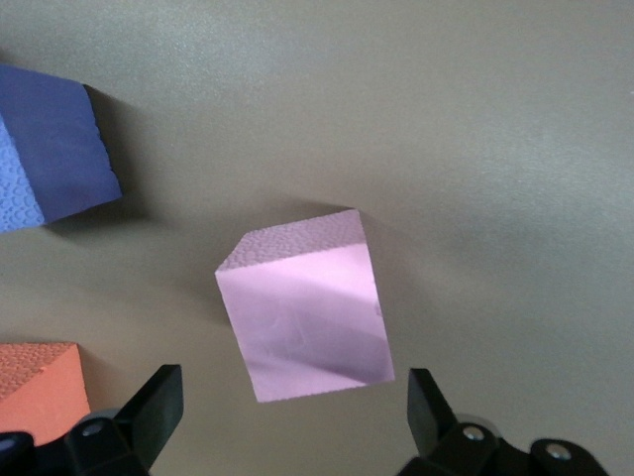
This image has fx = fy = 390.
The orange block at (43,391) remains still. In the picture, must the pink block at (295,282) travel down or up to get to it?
down
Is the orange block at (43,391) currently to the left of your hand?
yes
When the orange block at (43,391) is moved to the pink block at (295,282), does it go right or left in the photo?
right
